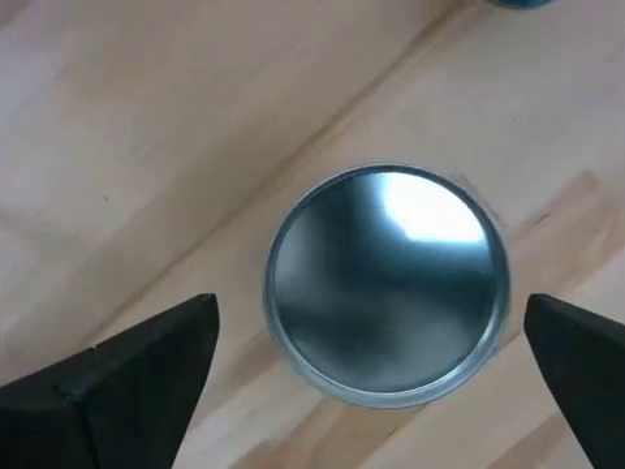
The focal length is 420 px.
Q: If you measured straight from point (190, 407) to point (357, 183) with a ruler, what would you get? No need to be exact. Answer in a sentence.
A: As the crow flies, point (190, 407) to point (357, 183) is 0.07 m.
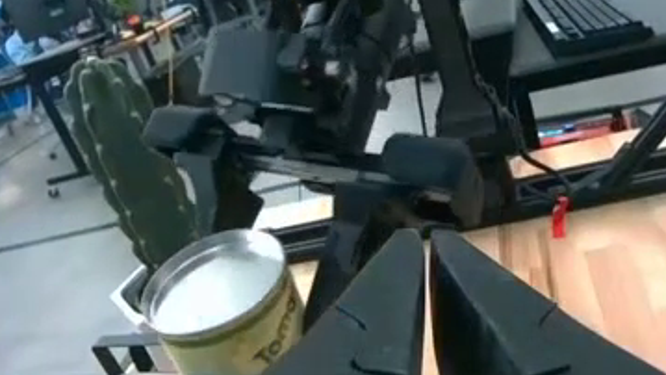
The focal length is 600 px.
Q: If you measured straight from point (104, 155) to point (596, 275) with a ruler, what would you get? No need to be exact. Answer in a sentence.
A: As the crow flies, point (104, 155) to point (596, 275) is 0.47 m.
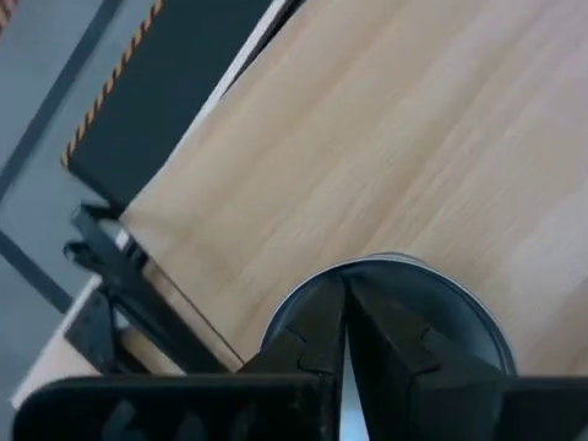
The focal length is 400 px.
Q: If you measured straight from point (262, 161) to point (250, 365) with a ruler, what would you get? No need to be exact. Answer in a sentence.
A: As the crow flies, point (262, 161) to point (250, 365) is 0.16 m.
